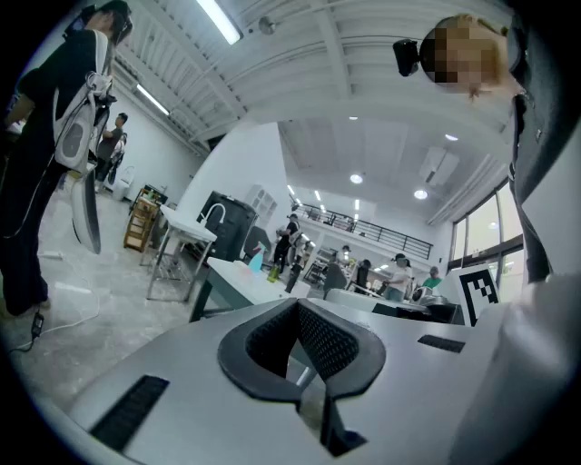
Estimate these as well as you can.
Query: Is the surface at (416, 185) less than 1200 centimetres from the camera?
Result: Yes
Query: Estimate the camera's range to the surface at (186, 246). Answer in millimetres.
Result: 1769 millimetres
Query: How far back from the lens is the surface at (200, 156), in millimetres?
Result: 3784 millimetres
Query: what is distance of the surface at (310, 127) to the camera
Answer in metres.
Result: 5.171 metres
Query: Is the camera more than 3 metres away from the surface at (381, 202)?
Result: Yes
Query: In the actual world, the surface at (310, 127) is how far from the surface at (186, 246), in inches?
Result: 248.8 inches
